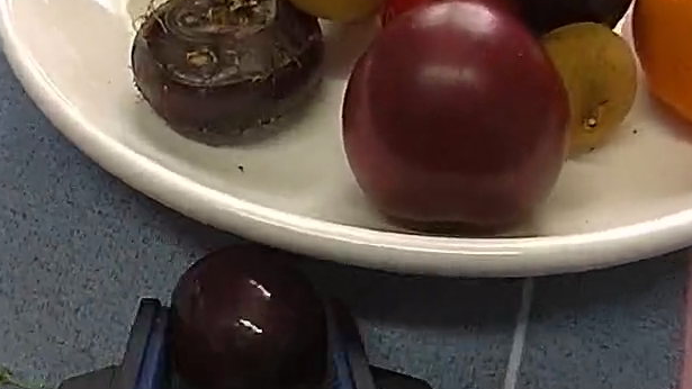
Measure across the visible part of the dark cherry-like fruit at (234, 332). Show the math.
Real size ≈ 2.7 cm
Edge pixels: (168, 332), (326, 332)
Apparent size = 326 - 168 = 158 px
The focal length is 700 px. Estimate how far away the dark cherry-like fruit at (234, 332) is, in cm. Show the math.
Depth = focal length · real size / apparent size = 700 · 2.7 / 158 = 12.0 cm
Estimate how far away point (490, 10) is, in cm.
11.4
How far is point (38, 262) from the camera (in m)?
0.153
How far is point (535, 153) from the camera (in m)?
0.108
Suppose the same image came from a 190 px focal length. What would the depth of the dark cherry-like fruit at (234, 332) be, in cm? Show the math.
Depth = focal length · real size / apparent size = 190 · 2.7 / 158 = 3.2 cm
